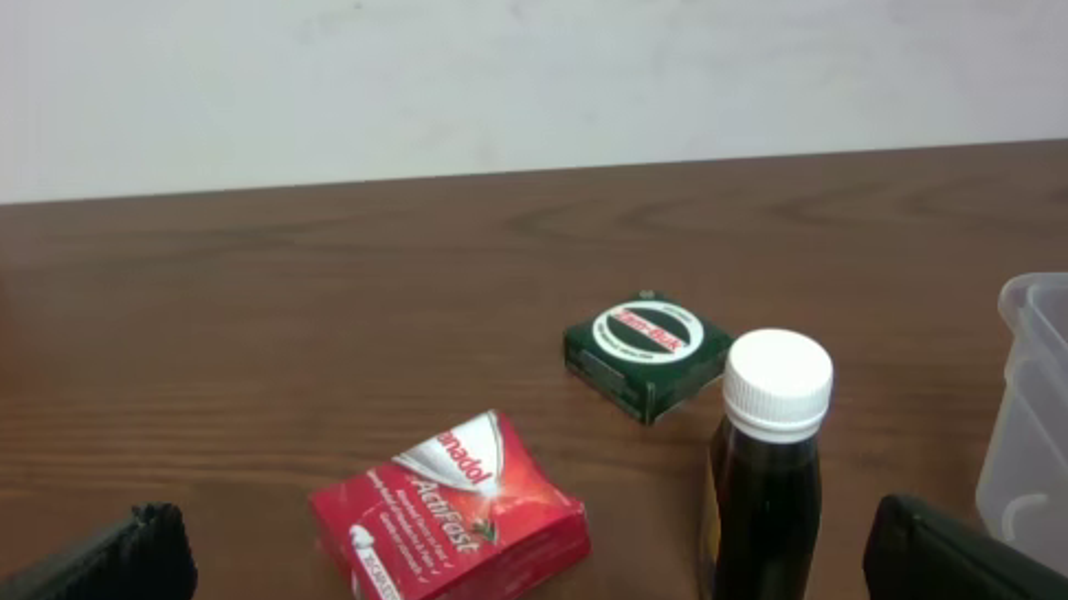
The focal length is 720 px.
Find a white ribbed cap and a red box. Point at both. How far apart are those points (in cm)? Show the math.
White ribbed cap: pixel (776, 365), depth ≈ 20.7 cm
Red box: pixel (449, 526), depth ≈ 26.2 cm
Gap in the image plane ≈ 11.9 cm
Depth gap = 26.2 − 20.7 = 5.5 cm
Distance = √(gap in the image plane² + depth gap²) = √(11.9² + 5.5²) = 13.1 cm
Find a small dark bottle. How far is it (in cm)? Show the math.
Location: (761, 508)
Edges: (706, 482), (818, 493)
Size in the image = √((818 − 706)² + (493 − 482)²) = 113 px
Real size ≈ 3.4 cm
Distance = focal length × real size / size in the image = 720 × 3.4 / 113 = 21.7 cm
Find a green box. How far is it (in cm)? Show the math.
Location: (644, 350)
Edges: (599, 314), (699, 390)
Size in the image = √((699 − 599)² + (390 − 314)²) = 126 px
Real size ≈ 6.5 cm
Distance = focal length × real size / size in the image = 720 × 6.5 / 126 = 37.1 cm
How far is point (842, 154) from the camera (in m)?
0.60
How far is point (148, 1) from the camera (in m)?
0.57
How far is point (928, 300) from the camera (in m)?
0.41
